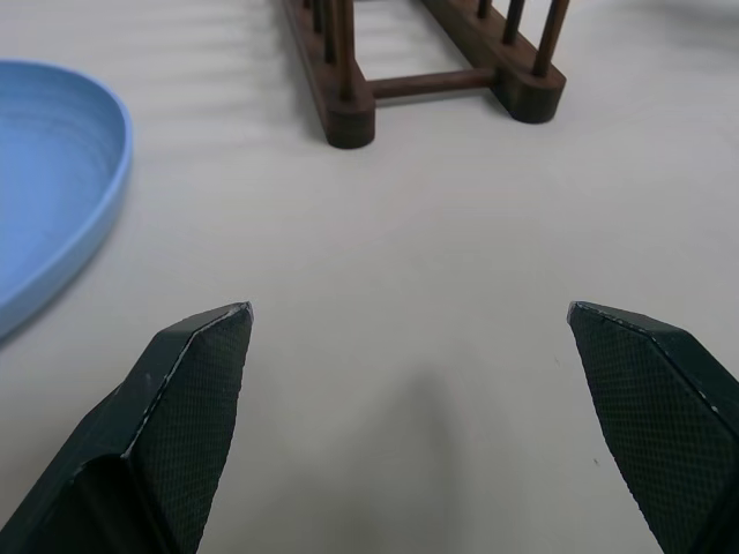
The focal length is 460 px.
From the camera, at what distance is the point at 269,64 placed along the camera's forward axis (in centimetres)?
26.6

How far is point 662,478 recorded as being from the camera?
0.07m

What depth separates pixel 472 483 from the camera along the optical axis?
11.1 centimetres

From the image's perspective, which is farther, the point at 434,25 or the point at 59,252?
the point at 434,25

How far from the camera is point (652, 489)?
7.2 centimetres

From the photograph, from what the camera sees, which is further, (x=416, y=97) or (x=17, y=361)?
(x=416, y=97)

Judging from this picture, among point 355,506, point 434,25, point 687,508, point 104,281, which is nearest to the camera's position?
point 687,508

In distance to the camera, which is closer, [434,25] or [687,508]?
[687,508]

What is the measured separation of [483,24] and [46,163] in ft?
0.78

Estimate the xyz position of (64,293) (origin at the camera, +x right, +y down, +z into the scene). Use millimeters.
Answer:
(-100, 5, 148)

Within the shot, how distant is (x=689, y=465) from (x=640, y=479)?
13 mm

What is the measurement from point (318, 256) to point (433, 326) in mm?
48

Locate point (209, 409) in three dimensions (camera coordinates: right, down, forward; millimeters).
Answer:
(-27, 22, 76)

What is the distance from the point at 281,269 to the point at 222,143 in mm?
87

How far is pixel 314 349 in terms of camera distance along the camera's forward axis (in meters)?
0.13

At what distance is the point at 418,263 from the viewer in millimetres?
159

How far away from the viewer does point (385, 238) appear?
16.8 centimetres

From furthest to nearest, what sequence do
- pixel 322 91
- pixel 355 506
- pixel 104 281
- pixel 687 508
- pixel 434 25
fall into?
pixel 434 25, pixel 322 91, pixel 104 281, pixel 355 506, pixel 687 508

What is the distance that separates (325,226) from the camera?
0.17 m

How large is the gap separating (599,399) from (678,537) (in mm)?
28

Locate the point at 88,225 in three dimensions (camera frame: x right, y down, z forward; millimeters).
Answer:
(-93, -17, 149)

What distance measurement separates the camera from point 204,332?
0.08 meters

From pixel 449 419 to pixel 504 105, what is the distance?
0.579ft
